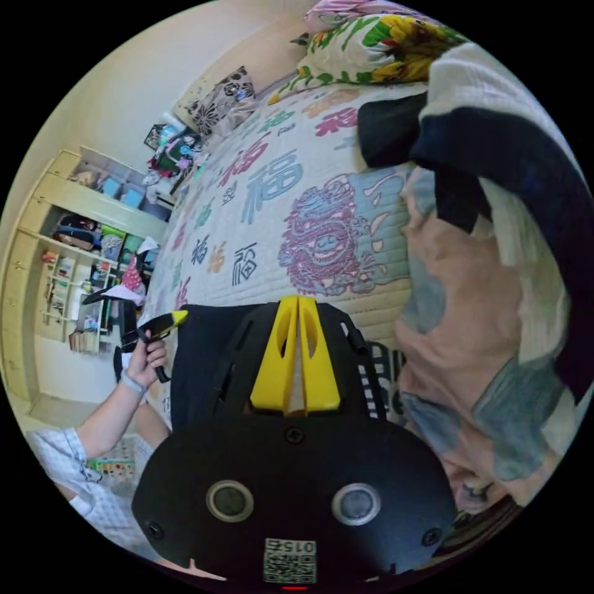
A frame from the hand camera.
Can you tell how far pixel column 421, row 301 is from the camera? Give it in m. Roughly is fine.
0.10 meters
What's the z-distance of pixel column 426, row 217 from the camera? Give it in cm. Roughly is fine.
9 centimeters
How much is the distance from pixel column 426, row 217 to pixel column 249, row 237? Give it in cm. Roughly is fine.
24 centimeters
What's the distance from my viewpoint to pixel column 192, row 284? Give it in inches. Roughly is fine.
14 inches
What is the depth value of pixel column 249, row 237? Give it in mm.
258 millimeters
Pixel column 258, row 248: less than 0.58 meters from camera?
yes
